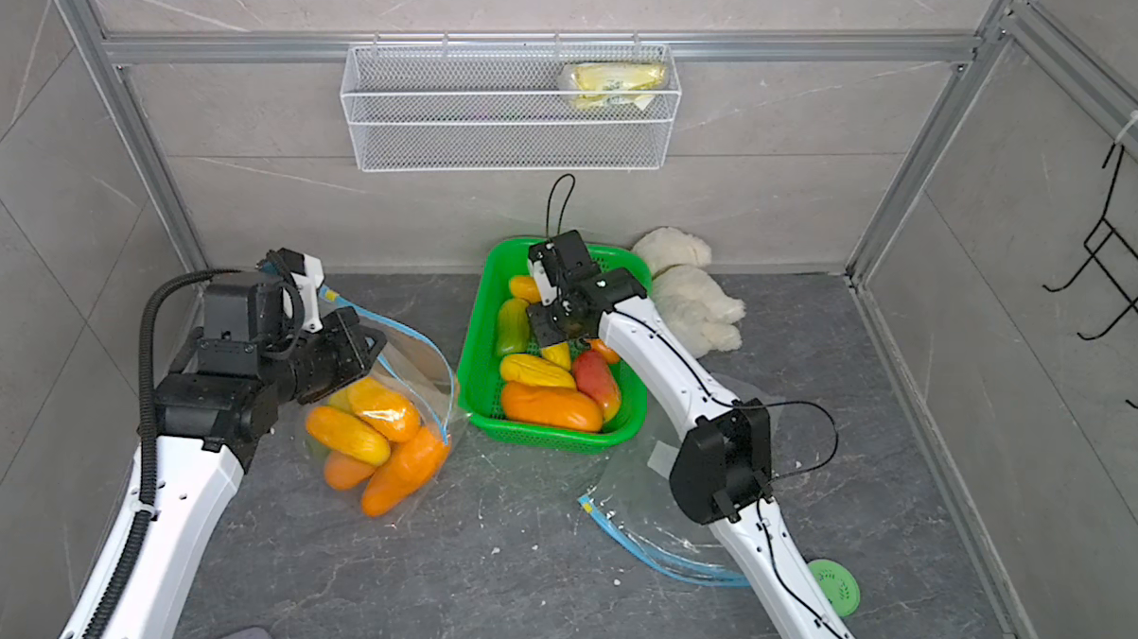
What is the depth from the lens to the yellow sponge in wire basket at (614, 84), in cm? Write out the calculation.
Opposite edges: (569, 84), (660, 84)
Actual size: about 11.6 cm
Size in the image = 660 - 569 = 91 px
Focal length: about 690 px
Distance = focal length * actual size / size in the image = 690 * 11.6 / 91 = 88.0 cm
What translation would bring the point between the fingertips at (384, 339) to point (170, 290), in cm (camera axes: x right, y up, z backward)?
-15.7, 4.4, 16.4
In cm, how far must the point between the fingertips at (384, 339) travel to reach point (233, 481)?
27.9
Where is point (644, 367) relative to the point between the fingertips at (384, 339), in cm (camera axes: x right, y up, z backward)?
28.9, -3.1, -1.8
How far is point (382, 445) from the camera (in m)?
0.880
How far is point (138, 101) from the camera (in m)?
1.005
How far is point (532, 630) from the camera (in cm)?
84.7
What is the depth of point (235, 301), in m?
0.544
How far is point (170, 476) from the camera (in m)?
0.474
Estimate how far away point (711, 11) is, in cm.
91.7
